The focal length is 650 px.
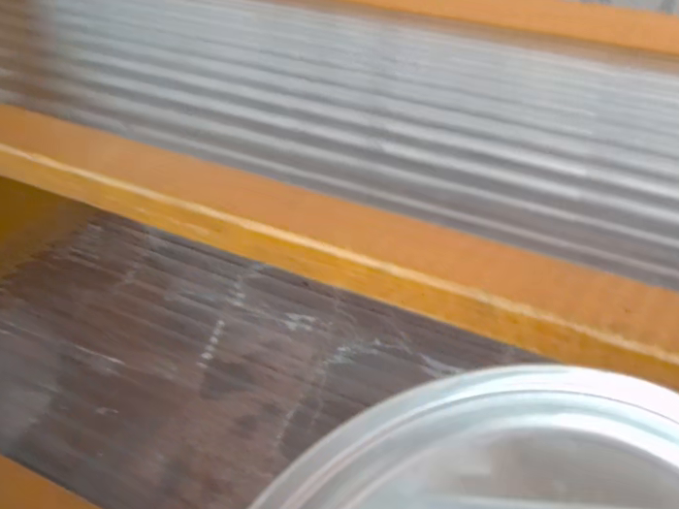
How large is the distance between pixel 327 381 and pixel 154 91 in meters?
0.152

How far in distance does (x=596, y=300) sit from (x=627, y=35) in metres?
0.114

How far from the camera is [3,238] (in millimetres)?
445

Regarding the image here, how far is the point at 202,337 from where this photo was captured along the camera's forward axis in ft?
1.222

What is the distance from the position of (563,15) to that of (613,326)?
0.133 m

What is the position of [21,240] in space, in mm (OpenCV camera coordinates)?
(-173, -6, 451)

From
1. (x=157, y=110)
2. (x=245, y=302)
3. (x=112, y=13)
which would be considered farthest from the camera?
(x=245, y=302)

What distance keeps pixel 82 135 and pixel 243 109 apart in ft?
0.135

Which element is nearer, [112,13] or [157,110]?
[157,110]

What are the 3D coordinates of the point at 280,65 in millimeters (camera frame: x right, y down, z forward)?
(-16, -57, 230)

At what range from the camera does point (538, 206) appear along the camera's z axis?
0.500 ft

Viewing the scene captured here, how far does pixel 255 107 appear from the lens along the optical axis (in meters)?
0.212

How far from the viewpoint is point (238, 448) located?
0.313 m

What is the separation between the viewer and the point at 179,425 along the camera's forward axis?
1.087ft

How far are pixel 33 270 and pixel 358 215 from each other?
34.4 centimetres

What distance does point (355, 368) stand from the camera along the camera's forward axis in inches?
13.06

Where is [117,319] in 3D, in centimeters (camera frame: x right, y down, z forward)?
(-11.0, 3.4, 39.8)

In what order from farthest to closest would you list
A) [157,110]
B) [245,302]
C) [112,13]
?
[245,302] > [112,13] > [157,110]

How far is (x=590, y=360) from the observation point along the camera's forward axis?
0.109m

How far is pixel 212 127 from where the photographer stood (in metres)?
0.207

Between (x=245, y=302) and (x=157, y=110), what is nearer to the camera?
(x=157, y=110)

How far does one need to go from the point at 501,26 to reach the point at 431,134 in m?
0.062
